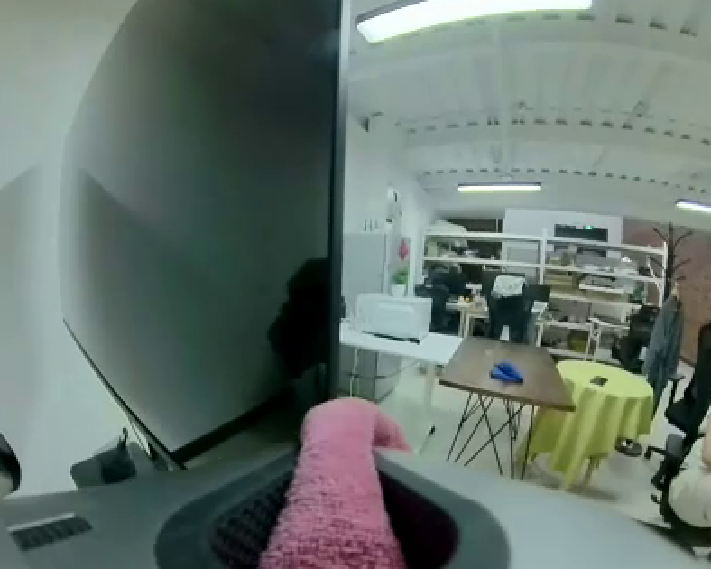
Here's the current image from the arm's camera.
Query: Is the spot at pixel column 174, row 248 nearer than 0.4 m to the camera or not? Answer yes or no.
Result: Yes
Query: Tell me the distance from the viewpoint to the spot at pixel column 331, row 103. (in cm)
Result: 10.9 cm
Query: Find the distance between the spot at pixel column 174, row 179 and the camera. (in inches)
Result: 6.8 in
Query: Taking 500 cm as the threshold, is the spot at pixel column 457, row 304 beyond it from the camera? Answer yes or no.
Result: No
